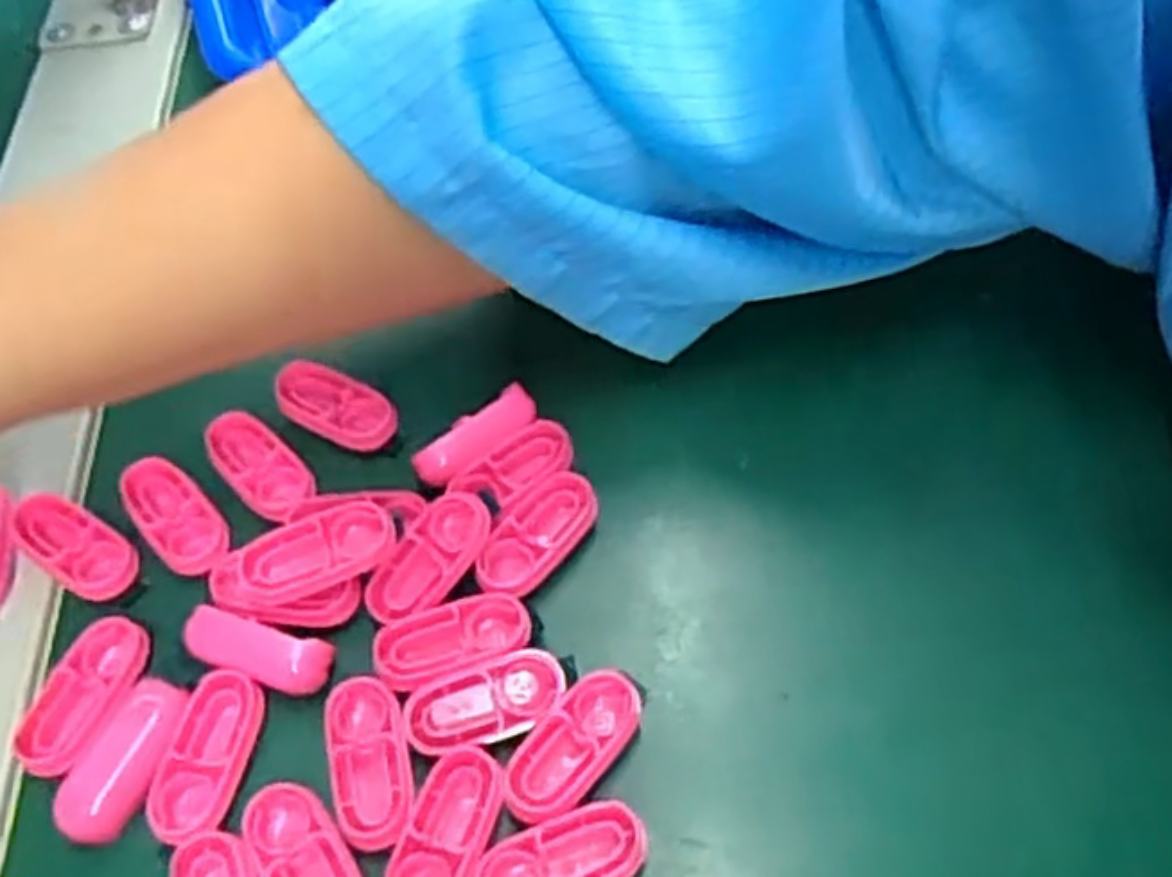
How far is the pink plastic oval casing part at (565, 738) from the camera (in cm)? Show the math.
Opposite edges: (634, 682), (512, 819)
Physical size ≈ 3.8 cm
Size in pixels = √((634 − 512)² + (819 − 682)²) = 183 px
Focal length ≈ 1130 px
Distance from the camera = focal length × physical size ÷ size in pixels = 1130 × 3.8 ÷ 183 = 23.5 cm
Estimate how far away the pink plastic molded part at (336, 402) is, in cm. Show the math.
Opposite edges: (276, 376), (397, 437)
Physical size ≈ 3.5 cm
Size in pixels = √((397 − 276)² + (437 − 376)²) = 136 px
Distance from the camera = focal length × physical size ÷ size in pixels = 1130 × 3.5 ÷ 136 = 29.1 cm
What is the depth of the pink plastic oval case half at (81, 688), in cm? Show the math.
Opposite edges: (137, 623), (21, 768)
Physical size ≈ 4.0 cm
Size in pixels = √((137 − 21)² + (768 − 623)²) = 186 px
Distance from the camera = focal length × physical size ÷ size in pixels = 1130 × 4.0 ÷ 186 = 24.3 cm
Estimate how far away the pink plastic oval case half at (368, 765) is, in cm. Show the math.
Opposite edges: (358, 676), (380, 854)
Physical size ≈ 3.7 cm
Size in pixels = √((380 − 358)² + (854 − 676)²) = 179 px
Distance from the camera = focal length × physical size ÷ size in pixels = 1130 × 3.7 ÷ 179 = 23.4 cm
